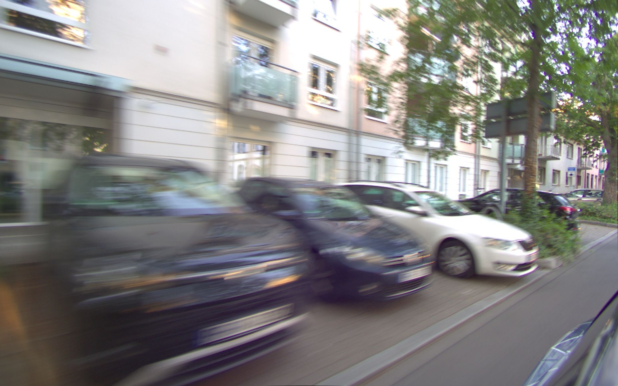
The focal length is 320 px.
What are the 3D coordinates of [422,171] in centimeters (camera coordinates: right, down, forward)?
(575, -84, 1559)

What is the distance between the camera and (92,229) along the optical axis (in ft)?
7.30

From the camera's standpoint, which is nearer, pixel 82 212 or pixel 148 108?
pixel 82 212

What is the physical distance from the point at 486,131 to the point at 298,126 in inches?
234

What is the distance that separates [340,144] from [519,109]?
18.3 feet

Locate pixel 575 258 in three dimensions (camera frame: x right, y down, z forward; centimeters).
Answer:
(602, 149, 712)

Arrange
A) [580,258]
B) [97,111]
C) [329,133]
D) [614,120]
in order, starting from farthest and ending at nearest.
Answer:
[614,120]
[329,133]
[97,111]
[580,258]

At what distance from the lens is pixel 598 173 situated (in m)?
45.2

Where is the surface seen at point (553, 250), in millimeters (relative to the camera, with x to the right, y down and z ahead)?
(5171, 1227, 6651)

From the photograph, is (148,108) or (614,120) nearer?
(148,108)

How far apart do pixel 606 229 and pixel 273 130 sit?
1328 cm

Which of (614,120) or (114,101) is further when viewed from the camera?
(614,120)

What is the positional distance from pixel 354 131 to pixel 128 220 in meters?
10.7

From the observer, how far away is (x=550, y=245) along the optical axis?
6.77 m

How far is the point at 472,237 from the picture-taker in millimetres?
5142

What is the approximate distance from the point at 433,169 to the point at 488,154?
6780 millimetres

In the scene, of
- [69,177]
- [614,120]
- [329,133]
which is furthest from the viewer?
[614,120]

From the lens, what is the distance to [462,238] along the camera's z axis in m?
5.33

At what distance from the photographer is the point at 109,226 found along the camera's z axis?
2256 millimetres

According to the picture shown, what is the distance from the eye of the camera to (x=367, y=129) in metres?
12.8

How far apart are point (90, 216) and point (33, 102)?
22.8 feet

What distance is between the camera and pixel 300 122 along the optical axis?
10.6 m

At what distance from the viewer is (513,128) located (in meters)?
9.41
